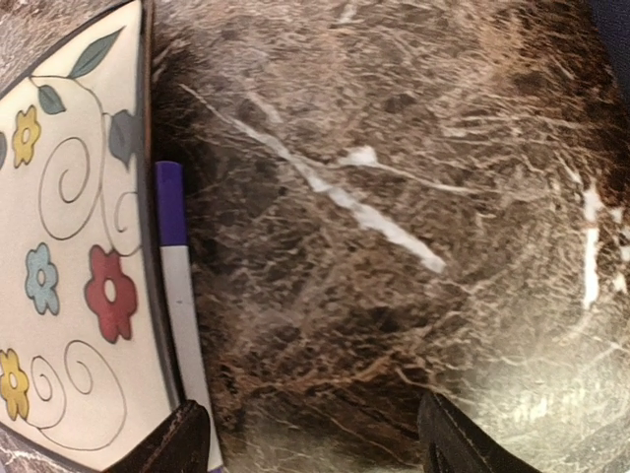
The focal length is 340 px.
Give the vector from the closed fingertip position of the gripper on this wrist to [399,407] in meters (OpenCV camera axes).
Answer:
(0.028, 0.001, 0.005)

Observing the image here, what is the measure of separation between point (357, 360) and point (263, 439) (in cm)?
4.8

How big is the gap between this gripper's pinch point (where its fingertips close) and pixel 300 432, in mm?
19

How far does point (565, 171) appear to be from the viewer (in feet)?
0.28

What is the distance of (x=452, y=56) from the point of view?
0.309ft

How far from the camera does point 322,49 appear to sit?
10.5 centimetres

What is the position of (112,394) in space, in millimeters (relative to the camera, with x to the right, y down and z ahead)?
(-76, 62, 109)

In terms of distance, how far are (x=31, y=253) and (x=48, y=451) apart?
0.11 m

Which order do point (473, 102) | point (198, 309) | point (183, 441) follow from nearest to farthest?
point (183, 441), point (473, 102), point (198, 309)

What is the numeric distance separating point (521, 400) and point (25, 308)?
0.21 m

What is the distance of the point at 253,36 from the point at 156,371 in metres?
0.13

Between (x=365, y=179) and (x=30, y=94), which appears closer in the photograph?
(x=365, y=179)

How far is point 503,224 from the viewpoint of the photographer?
90 millimetres

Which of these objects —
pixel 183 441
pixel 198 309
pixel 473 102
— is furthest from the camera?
pixel 198 309

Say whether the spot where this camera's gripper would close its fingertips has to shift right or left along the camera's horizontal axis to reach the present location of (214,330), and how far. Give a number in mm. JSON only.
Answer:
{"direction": "left", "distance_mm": 35}

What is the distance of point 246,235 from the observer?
110 mm

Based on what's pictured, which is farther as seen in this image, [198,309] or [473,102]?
[198,309]

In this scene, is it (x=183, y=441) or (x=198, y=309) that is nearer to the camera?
(x=183, y=441)

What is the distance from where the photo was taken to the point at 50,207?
0.12 meters

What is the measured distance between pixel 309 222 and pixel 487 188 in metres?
0.06

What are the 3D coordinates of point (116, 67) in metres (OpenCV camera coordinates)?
(-0.073, -0.066, 0.105)

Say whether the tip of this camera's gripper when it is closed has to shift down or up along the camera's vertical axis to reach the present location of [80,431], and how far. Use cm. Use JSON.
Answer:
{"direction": "down", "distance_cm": 3.7}

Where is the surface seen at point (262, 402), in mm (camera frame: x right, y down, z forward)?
(-15, 58, 108)

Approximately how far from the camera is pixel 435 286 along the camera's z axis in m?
0.10

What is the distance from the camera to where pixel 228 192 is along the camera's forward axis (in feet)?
0.37

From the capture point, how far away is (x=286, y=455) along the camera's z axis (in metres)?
0.11
